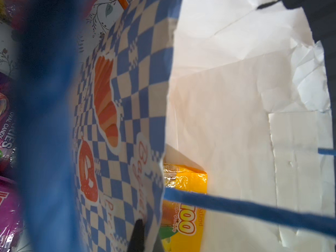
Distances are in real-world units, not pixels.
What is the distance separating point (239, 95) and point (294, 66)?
5.6 cm

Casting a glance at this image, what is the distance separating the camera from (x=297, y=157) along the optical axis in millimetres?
214

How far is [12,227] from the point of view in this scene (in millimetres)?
195

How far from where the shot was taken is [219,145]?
0.847 ft

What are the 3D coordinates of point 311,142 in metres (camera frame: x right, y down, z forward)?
(0.143, 0.016, 0.209)

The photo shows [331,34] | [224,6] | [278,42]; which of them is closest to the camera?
[224,6]

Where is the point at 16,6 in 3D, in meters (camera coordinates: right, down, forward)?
(-0.215, -0.158, 0.234)

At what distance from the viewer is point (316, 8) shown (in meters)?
0.594

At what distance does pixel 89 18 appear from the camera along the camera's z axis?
0.346 m

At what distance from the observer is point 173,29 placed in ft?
0.226

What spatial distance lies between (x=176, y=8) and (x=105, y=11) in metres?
0.379

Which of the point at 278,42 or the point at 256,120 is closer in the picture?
the point at 278,42

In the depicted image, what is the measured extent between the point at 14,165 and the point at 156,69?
26.6 centimetres

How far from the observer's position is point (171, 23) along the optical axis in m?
0.069

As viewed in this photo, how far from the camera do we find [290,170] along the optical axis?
0.718ft

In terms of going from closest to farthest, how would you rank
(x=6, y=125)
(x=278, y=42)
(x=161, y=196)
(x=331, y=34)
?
(x=161, y=196) < (x=278, y=42) < (x=6, y=125) < (x=331, y=34)

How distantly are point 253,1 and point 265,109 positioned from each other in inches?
5.08

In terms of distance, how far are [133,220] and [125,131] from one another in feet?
0.137

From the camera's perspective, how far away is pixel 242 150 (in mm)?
244

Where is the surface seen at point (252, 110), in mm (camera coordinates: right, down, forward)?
(95, -16, 227)

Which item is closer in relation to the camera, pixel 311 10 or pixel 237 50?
pixel 237 50

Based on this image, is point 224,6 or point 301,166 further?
point 301,166

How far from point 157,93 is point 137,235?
57 millimetres
